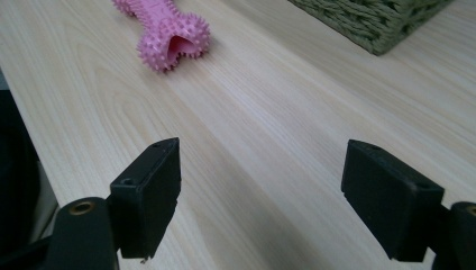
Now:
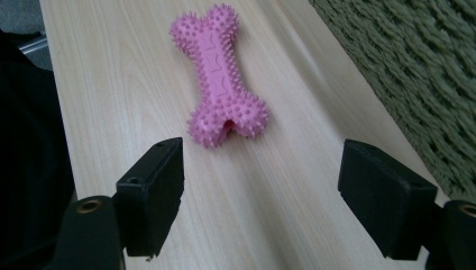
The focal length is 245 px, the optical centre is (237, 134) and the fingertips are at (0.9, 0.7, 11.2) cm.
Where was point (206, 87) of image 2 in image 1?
[148, 18]
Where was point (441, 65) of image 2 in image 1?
out of view
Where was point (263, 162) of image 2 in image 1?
[216, 74]
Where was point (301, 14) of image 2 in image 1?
out of view
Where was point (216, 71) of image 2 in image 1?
[155, 6]
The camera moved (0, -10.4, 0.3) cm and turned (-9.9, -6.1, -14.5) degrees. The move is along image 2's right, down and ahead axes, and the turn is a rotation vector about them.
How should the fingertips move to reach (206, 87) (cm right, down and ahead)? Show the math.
Same point in image 1: (148, 18)
Lens distortion: small
Without the rotation = (148, 18) rotated by (9.9, 6.1, 14.5) degrees = (208, -52)
Disparity in y = -52 - 87 = -139 px
Pixels from centre = -52 - 134 = -186 px
Depth = (focal length · move down - pixels from centre · move ahead) / disparity = (245 · (-10.4) - (-186) · 0.3) / (-139) = (-2548 - (-55.8)) / (-139) = -2492.2 / (-139) = 17.9 cm
Right of the camera = (x - centre x) · depth / focal length = (206 - 237) · 17.9 / 245 = -2.3 cm
Down from the camera = (y - centre y) · depth / focal length = (87 - 134) · 17.9 / 245 = -3.4 cm
Offset = (right, down, depth) - fingertips = (-2.3, -3.4, 17.9) - (0.9, 0.7, 11.2) = (-3.2, -4.1, 6.7) cm
Would closing now pinch that exact spot? no
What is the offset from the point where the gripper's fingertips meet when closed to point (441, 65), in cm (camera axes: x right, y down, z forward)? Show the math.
Same point in image 1: out of view, so can't triangulate
Estimated depth ≈ 13.1 cm
Right of the camera = (x - centre x) · depth / focal length = (441 - 237) · 13.1 / 245 = 10.9 cm
Down from the camera = (y - centre y) · depth / focal length = (65 - 134) · 13.1 / 245 = -3.7 cm
Offset = (right, down, depth) - fingertips = (10.9, -3.7, 13.1) - (0.9, 0.7, 11.2) = (10.0, -4.4, 1.9) cm
Would closing now pinch that exact spot? no
